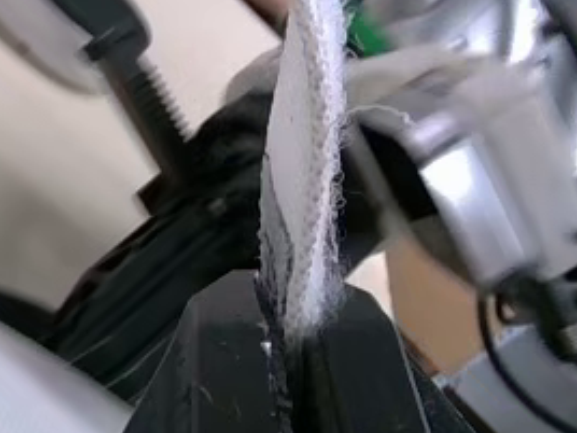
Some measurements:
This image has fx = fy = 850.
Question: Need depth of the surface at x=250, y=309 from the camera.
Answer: Around 78 millimeters.

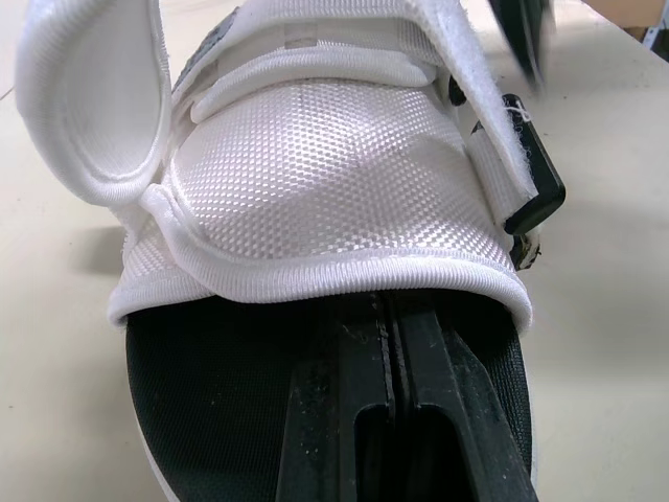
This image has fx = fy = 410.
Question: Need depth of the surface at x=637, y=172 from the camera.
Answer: Around 156 millimeters.

